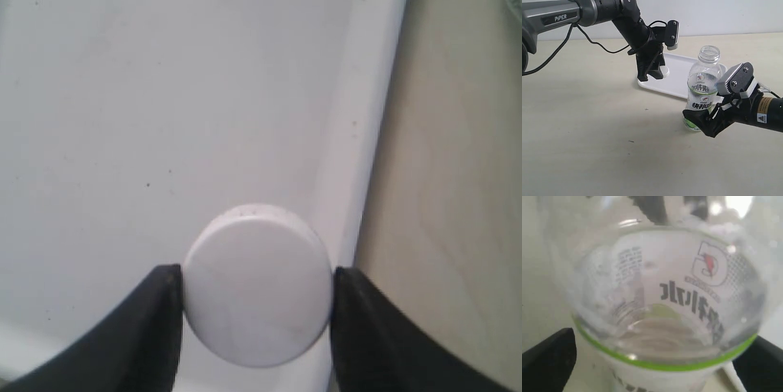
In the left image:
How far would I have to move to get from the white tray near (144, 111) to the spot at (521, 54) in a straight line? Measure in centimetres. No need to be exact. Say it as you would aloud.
Fifteen centimetres.
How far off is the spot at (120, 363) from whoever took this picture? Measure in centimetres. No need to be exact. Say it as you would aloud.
Eight centimetres.
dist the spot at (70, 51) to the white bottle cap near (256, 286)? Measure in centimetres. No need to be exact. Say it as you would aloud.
Sixteen centimetres.
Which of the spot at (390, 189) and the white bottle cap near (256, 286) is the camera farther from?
The spot at (390, 189).
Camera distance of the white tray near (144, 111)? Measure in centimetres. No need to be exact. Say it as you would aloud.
Twenty centimetres.
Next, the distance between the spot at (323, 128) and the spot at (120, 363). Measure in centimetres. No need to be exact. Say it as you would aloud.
Thirteen centimetres.
